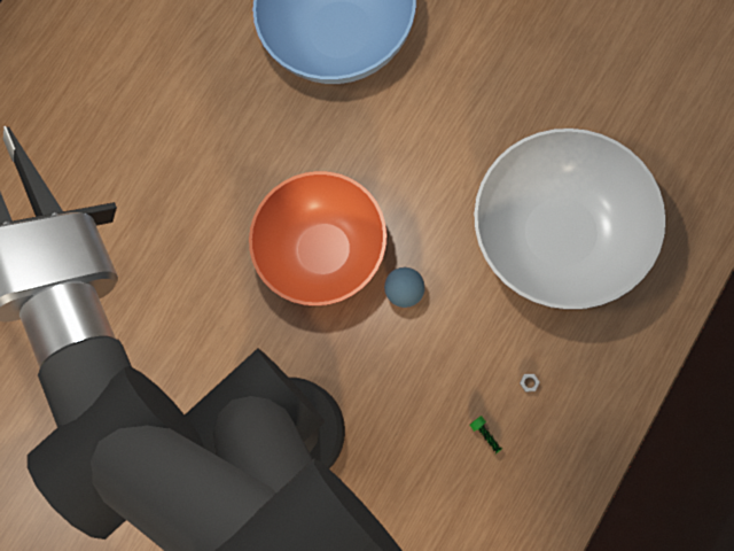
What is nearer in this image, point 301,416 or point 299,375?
point 301,416

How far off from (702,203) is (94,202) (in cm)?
62.7

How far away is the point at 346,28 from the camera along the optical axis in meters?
0.908

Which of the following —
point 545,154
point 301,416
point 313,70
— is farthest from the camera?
point 313,70

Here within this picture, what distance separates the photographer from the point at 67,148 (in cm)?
91.1

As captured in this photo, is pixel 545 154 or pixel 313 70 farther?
pixel 313 70

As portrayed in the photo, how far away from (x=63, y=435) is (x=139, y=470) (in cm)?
8.1

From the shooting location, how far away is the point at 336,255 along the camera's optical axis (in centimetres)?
85.4

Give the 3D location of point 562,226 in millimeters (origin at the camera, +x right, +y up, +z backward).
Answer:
(195, 49, -839)

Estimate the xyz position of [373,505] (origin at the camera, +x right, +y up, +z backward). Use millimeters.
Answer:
(6, -219, -801)

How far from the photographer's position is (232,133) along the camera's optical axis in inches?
35.33

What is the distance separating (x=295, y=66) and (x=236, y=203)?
157 millimetres

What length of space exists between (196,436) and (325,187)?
0.343m

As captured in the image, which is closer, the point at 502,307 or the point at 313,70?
the point at 502,307

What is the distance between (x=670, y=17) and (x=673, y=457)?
0.758 metres

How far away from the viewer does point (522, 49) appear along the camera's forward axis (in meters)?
0.889

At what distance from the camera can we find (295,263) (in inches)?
33.66

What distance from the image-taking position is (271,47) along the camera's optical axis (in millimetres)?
871

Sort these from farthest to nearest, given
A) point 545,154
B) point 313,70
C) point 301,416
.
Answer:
point 313,70 → point 545,154 → point 301,416

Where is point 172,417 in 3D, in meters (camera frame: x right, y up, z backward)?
(-0.129, -0.094, -0.558)

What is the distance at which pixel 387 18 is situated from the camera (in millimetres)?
900

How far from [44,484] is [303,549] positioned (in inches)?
8.92

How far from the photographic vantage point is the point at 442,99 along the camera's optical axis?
2.902 ft
